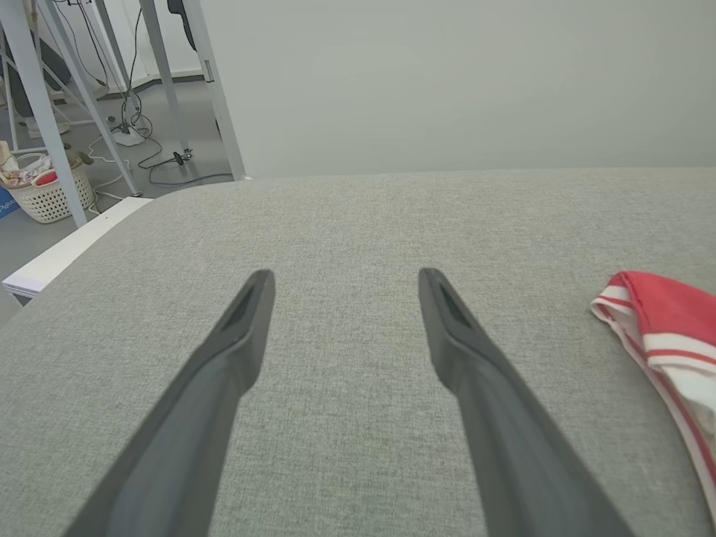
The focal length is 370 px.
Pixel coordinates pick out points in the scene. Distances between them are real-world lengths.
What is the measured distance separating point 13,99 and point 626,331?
8.918 ft

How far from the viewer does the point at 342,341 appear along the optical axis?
0.725ft

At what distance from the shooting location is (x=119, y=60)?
1872mm

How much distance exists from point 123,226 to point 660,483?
1.582ft

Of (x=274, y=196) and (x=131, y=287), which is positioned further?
(x=274, y=196)

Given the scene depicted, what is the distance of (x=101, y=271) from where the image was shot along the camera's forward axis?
312 mm

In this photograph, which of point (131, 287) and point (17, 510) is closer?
point (17, 510)

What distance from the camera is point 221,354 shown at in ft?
0.239

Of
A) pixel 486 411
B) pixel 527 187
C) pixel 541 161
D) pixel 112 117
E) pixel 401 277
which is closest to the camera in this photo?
pixel 486 411

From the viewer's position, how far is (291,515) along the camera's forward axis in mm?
157

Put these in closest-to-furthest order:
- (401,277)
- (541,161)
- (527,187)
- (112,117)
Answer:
(401,277)
(527,187)
(541,161)
(112,117)

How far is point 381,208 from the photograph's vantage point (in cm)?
33.6

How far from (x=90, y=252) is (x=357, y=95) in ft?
1.452

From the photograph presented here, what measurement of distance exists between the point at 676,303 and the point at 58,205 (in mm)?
1534

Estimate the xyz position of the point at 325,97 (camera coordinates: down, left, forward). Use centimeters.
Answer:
(-28.3, 5.3, 58.5)

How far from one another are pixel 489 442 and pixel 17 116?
2809 mm

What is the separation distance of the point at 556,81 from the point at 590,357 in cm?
48.4

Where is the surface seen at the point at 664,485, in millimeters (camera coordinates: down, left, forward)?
(90, -127, 155)

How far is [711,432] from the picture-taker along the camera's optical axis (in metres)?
0.153

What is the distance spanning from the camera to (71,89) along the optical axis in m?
1.894

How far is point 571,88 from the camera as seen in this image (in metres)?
0.530

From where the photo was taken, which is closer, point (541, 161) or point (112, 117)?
point (541, 161)

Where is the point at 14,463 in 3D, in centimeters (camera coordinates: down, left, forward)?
(10.6, 18.5, 17.8)
